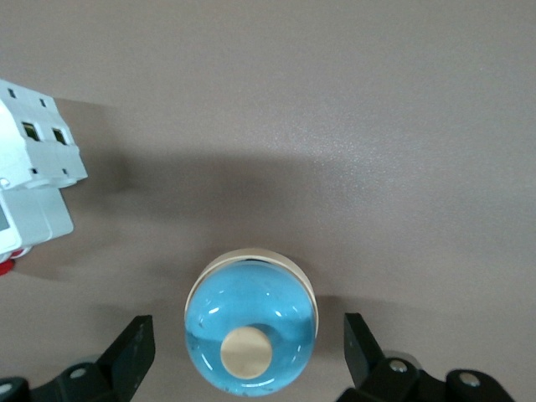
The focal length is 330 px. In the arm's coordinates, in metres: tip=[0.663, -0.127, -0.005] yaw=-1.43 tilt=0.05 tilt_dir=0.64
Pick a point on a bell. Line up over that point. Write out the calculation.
Bell: at (251, 334)
Where the gripper would land: (248, 320)
Error right in the picture ≈ 0.005 m
Error up in the picture ≈ 0.011 m (as if seen from straight overhead; perspective puts the point's pixel below the landing spot)
Picture right, in the arm's axes = (cos(yaw), sin(yaw)) = (cos(-1.43), sin(-1.43)) = (0.140, -0.990)
Picture up, in the arm's axes = (-sin(yaw), cos(yaw)) = (0.990, 0.140)
Move = error right · picture right + error up · picture up = 0.005 · (0.140, -0.990) + 0.011 · (0.990, 0.140) = (0.012, -0.003) m
New position = tip + move = (0.663, -0.127) + (0.012, -0.003) = (0.675, -0.130) m
Length of the move = √(0.012² + (-0.003)²) = 0.012 m
Lined up to begin with (within 0.02 m)? 0.012 < 0.02, so yes
